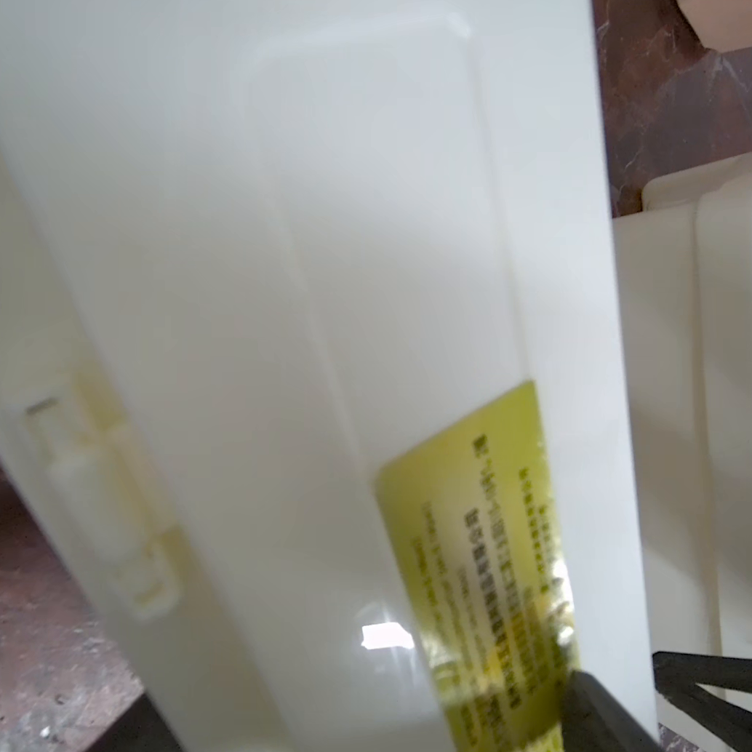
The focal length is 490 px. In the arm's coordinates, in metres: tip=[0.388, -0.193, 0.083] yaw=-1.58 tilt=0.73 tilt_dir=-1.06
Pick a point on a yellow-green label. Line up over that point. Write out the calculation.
Yellow-green label: at (487, 672)
Going straight down, the gripper lands at: (371, 699)
Gap right in the picture ≈ 0.007 m
Gap up in the picture ≈ 0.014 m
Picture right, in the arm's axes = (cos(yaw), sin(yaw)) = (cos(-1.58), sin(-1.58)) = (-0.009, -1.000)
Picture up, in the arm's axes = (-sin(yaw), cos(yaw)) = (1.000, -0.009)
Move = gap right × picture right + gap up × picture up = 0.007 × (-0.009, -1.000) + 0.014 × (1.000, -0.009) = (0.014, -0.007) m
New position = tip + move = (0.388, -0.193) + (0.014, -0.007) = (0.402, -0.200) m
Length of the move = √(0.014² + (-0.007)²) = 0.016 m
Lined up before moving (within 0.02 m)? 0.016 < 0.02, so yes
